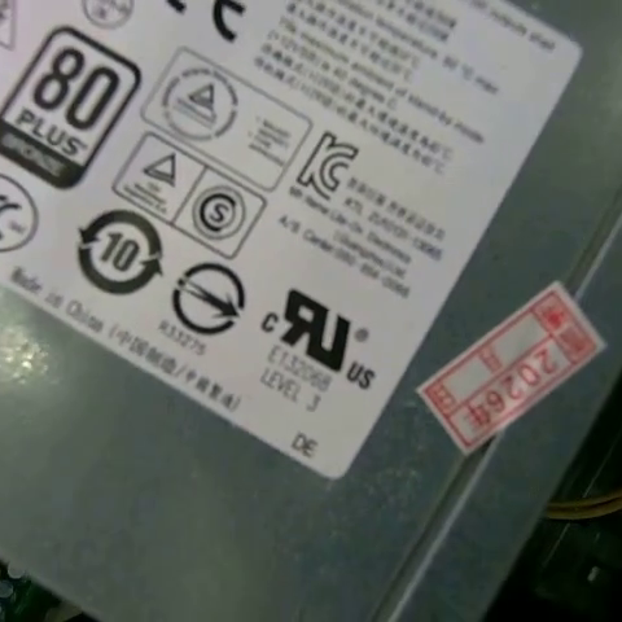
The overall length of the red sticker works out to 1.5cm.
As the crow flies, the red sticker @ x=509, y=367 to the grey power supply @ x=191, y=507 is 2.9cm.
